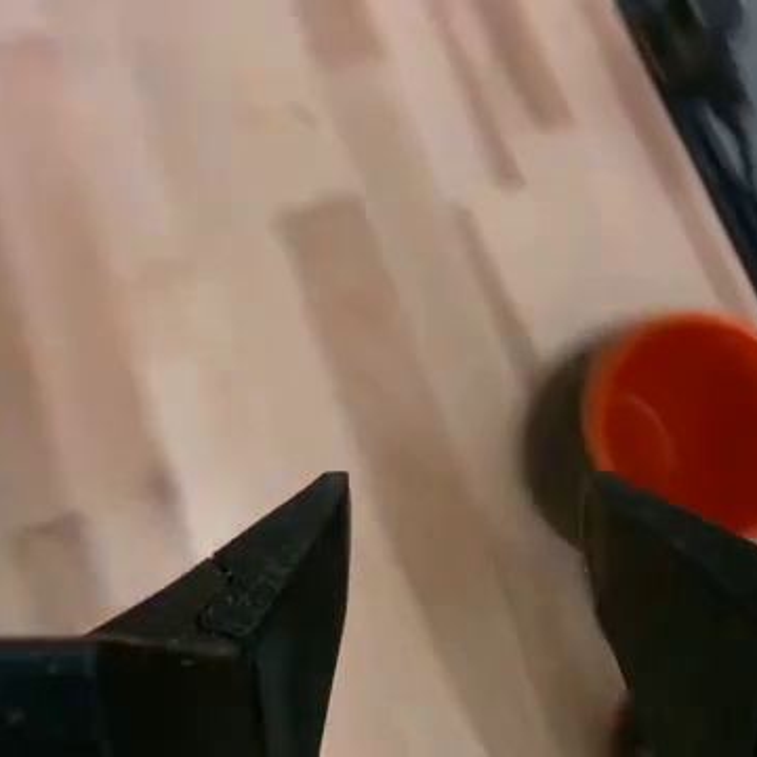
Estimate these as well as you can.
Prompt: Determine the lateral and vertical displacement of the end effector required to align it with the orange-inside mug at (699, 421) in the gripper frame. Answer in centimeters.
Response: right by 12.0 centimeters, then down by 6.2 centimeters

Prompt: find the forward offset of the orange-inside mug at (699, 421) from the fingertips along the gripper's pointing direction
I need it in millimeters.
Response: 182 millimeters

